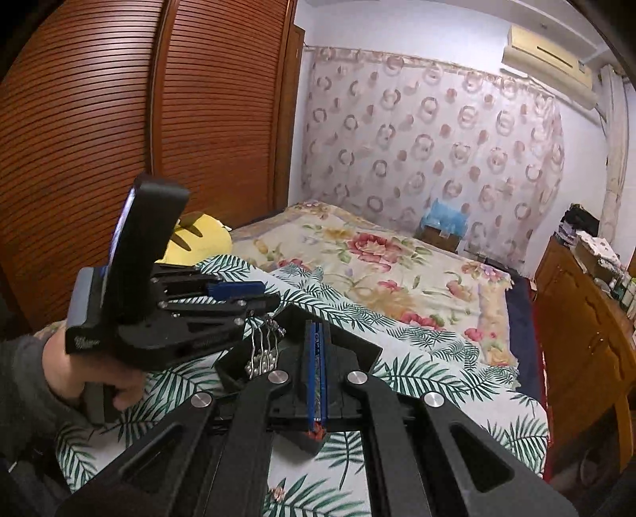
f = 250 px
> Tell me how far into the scene the point at (291,217) sits, measured from the camera. I need it in meters.
The point at (291,217) sits about 1.31 m away.
> Give me the depth of the point at (327,105). I need it in meters.
Estimated at 1.85 m.
> Report the depth value at the point at (395,396). I need it in meters.
Approximately 0.07 m.
> Could you tell me how far apart the point at (368,94) and the point at (311,217) really are? I need it in meters.
1.30 m
> How far back from the lens is the point at (454,177)? I need it in meters.
Looks like 1.65 m.
